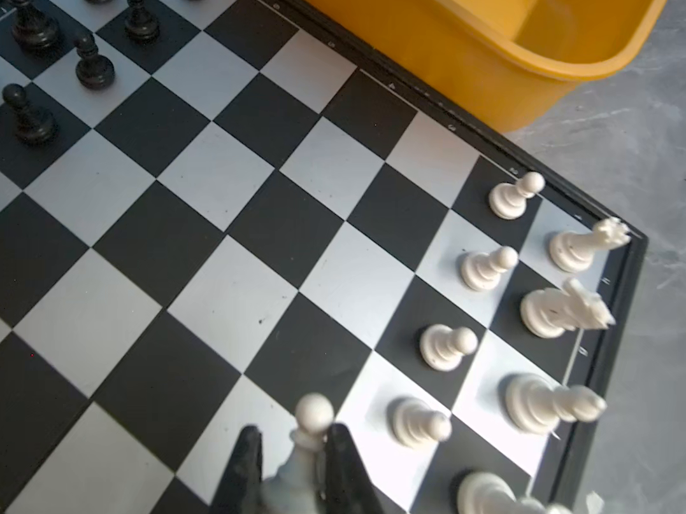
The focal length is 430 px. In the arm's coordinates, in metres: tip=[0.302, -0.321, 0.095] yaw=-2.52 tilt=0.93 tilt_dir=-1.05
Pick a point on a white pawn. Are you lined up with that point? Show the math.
White pawn: pixel (297, 481)
Going straight down, the gripper lands at: (291, 452)
Gap right in the picture ≈ 0.001 m
Gap up in the picture ≈ -0.004 m
Picture right, in the arm's axes = (cos(yaw), sin(yaw)) = (cos(-2.52), sin(-2.52)) = (-0.813, -0.582)
Picture up, in the arm's axes = (-sin(yaw), cos(yaw)) = (0.582, -0.813)
Move = gap right × picture right + gap up × picture up = 0.001 × (-0.813, -0.582) + (-0.004) × (0.582, -0.813) = (-0.003, 0.003) m
New position = tip + move = (0.302, -0.321) + (-0.003, 0.003) = (0.299, -0.318) m
Length of the move = √((-0.003)² + 0.003²) = 0.004 m
Lined up (within 0.02 m)? 0.004 < 0.02, so yes
